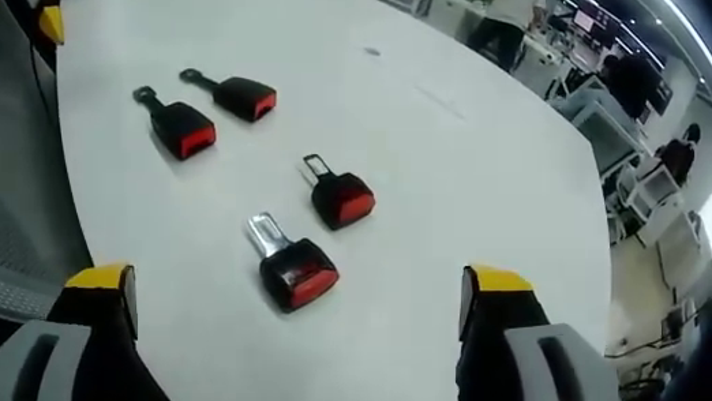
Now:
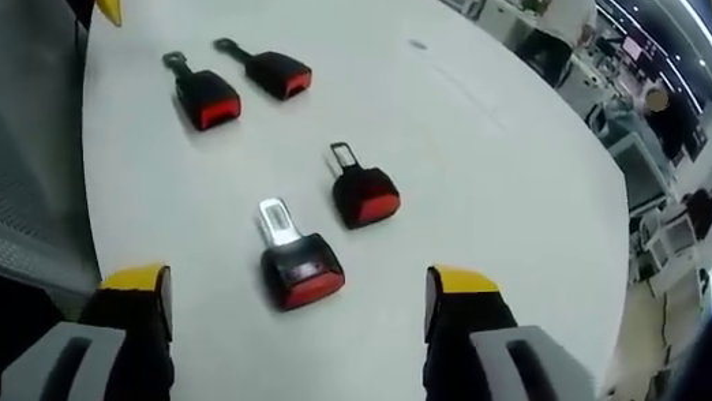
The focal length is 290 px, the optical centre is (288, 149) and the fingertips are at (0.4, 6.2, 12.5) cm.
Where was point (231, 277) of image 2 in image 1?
[234, 289]
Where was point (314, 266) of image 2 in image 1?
[308, 267]
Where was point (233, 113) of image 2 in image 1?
[210, 140]
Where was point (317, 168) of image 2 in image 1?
[293, 180]
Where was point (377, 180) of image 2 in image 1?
[351, 184]
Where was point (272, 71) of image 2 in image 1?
[239, 96]
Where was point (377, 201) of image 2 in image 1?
[354, 202]
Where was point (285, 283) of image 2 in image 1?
[286, 286]
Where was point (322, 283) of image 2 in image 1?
[318, 281]
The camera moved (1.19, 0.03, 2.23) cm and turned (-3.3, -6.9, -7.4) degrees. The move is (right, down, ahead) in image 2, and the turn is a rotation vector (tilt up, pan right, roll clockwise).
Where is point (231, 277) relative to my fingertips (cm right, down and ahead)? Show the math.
Same point in image 1: (234, 289)
Lens distortion: too large to triangulate
Depth ≈ 20.0 cm
Right of the camera ≈ -4.3 cm
Down from the camera ≈ 9.6 cm
Offset = (right, down, depth) − fingertips = (-4.3, 9.6, 20.0) − (0.4, 6.2, 12.5) = (-4.7, 3.4, 7.5) cm
Would closing now pinch that exact spot? no
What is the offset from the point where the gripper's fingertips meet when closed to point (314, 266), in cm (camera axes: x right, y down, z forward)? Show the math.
Same point in image 1: (308, 267)
Lens distortion: small
With the camera's turn undone = (308, 267) rotated by (3.3, 6.9, 7.4) degrees = (328, 253)
Disparity in x = 328 − 314 = 14 px
Pixels from centre = 328 − 288 = 40 px
Depth = (focal length × move right − pixels from centre × move ahead) ÷ disparity = (290 × 1.19 − 40 × 2.23) ÷ 14 = (345.1 − 89.2) ÷ 14 = 255.9 ÷ 14 = 18.3 cm
Right of the camera ≈ 1.8 cm
Down from the camera ≈ 7.8 cm
Offset = (right, down, depth) − fingertips = (1.8, 7.8, 18.3) − (0.4, 6.2, 12.5) = (1.4, 1.6, 5.8) cm
Would closing now pinch that exact spot? no
